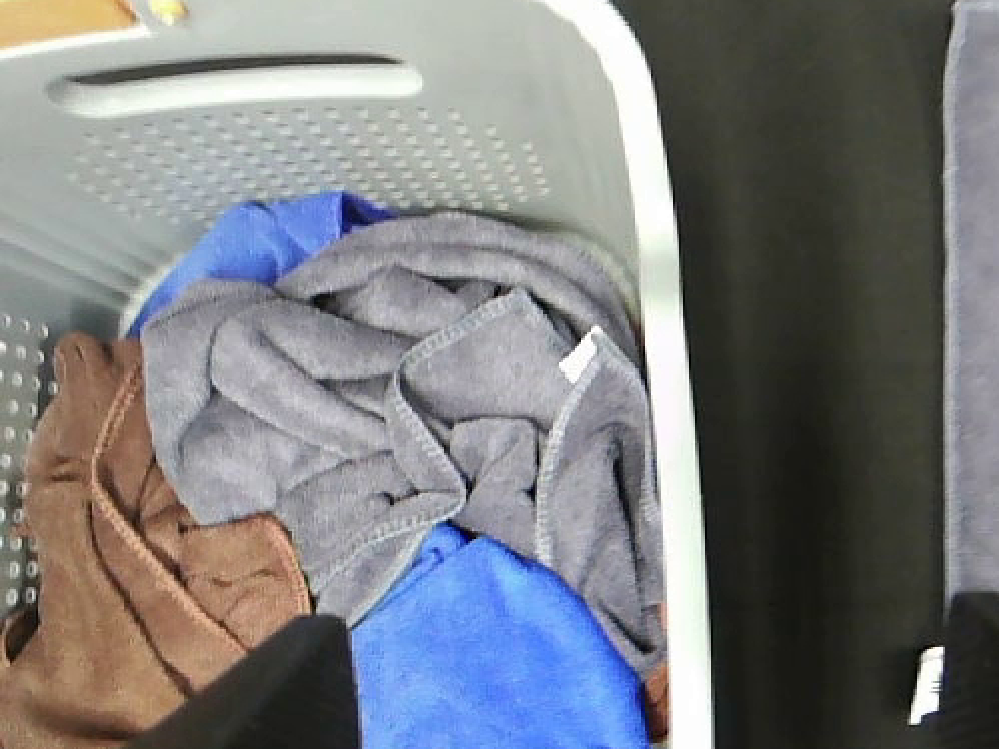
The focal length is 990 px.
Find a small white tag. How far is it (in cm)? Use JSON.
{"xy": [923, 677], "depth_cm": 41.1}
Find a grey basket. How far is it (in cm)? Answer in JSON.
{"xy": [495, 97], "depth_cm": 32.0}
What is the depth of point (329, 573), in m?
0.385
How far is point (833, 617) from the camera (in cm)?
41.7
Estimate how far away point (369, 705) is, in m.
0.372
